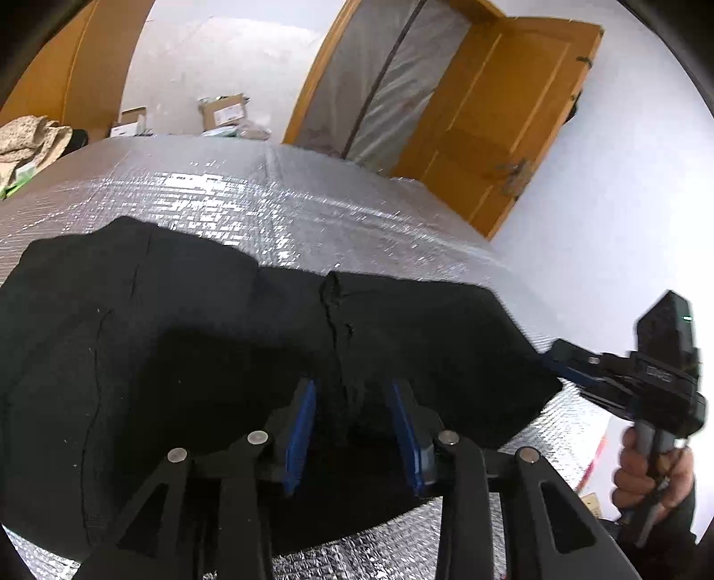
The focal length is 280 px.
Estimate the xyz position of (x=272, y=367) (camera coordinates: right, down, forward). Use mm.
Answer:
(-40, 28, 129)

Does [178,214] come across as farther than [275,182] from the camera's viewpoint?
No

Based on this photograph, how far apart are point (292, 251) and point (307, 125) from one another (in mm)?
1559

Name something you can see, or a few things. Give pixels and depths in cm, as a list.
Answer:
- black garment (223,357): 11.7 cm

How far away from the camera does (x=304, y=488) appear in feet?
0.337

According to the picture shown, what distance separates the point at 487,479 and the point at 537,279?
3.560 feet

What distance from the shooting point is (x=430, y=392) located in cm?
15.2

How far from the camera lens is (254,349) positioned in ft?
0.424

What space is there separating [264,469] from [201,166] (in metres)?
0.390

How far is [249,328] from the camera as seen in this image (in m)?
0.134

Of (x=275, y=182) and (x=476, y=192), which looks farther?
(x=476, y=192)

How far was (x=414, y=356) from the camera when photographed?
16.7 cm

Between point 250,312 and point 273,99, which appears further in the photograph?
point 273,99

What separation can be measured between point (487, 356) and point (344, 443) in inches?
5.00

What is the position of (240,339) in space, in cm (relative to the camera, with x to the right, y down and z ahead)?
(-5.6, 1.4, 12.7)

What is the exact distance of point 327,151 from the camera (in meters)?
1.534

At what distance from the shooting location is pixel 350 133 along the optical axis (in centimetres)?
147.7

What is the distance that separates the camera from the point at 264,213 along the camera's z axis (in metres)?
0.260
